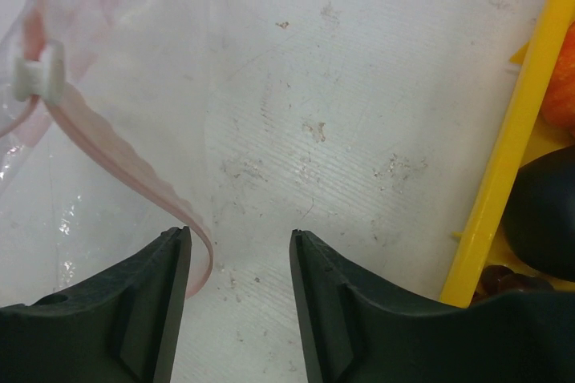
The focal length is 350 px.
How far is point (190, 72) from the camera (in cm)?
30.9
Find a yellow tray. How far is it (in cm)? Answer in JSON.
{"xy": [514, 152], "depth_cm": 18.4}
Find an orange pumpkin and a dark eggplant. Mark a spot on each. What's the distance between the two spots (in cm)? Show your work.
Orange pumpkin: pixel (570, 76), depth ≈ 19.3 cm
Dark eggplant: pixel (550, 216), depth ≈ 17.5 cm
Gap in the image plane ≈ 8.2 cm
Depth gap = 19.3 - 17.5 = 1.8 cm
Total distance = sqrt(gap in the image plane^2 + depth gap^2) = sqrt(8.2^2 + 1.8^2) = 8.4 cm
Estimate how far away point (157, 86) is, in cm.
31.7
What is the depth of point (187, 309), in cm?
29.3
